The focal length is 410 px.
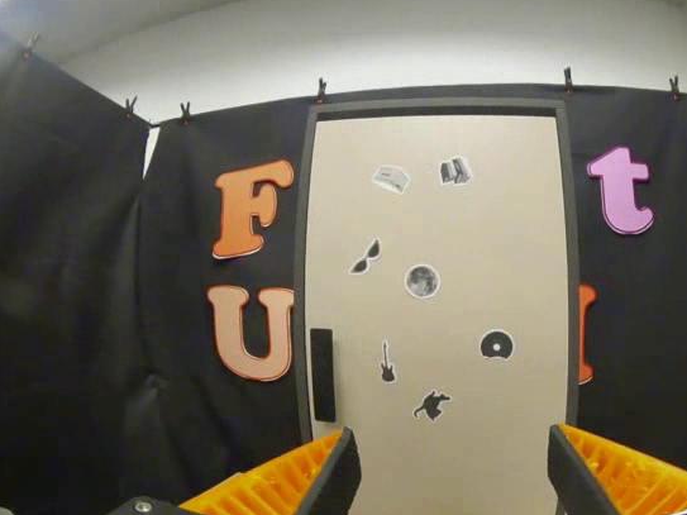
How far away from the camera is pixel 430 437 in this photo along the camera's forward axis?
0.479 m

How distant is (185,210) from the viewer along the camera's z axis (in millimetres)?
1347

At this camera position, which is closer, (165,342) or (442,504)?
(442,504)

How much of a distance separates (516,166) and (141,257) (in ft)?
4.232

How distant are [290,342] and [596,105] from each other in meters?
1.186

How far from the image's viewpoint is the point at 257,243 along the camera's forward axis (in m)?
1.197

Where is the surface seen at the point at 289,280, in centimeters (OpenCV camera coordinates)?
(-15.0, 6.9, 112.1)

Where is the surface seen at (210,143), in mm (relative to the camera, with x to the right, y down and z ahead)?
(-482, -441, 1352)

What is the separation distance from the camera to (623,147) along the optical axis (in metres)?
0.959

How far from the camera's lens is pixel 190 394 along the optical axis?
1.243 metres

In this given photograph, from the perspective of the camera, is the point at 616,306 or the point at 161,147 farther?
the point at 161,147

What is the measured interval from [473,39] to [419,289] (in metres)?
1.634

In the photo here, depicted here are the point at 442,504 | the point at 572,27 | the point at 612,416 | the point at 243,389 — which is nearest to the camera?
the point at 442,504

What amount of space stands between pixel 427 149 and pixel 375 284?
0.217 m

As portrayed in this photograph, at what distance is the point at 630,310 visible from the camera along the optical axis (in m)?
0.901

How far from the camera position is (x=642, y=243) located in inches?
35.95

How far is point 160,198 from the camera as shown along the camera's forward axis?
1378 millimetres
